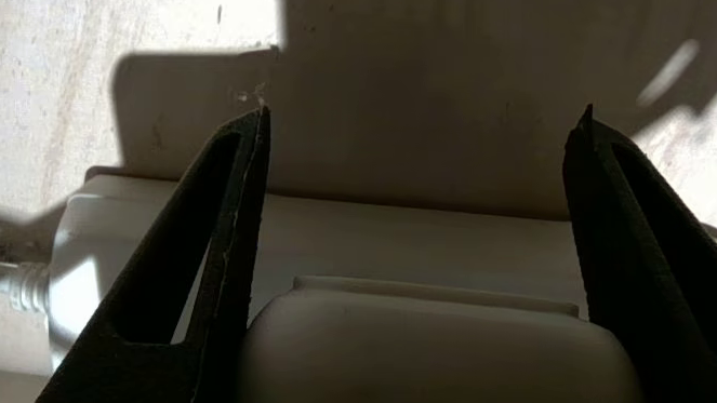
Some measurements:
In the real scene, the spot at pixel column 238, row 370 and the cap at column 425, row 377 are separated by 0.9 inches, point to point.
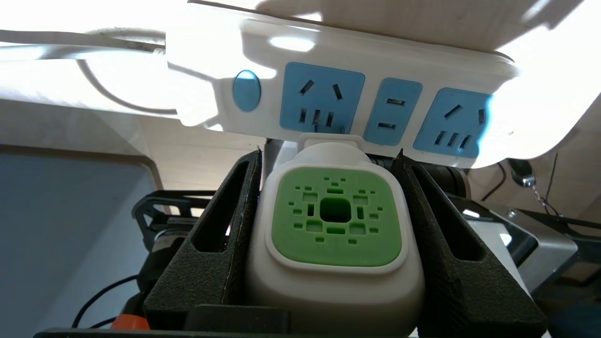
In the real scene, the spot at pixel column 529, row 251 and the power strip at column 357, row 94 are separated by 14.9 inches, point to point.
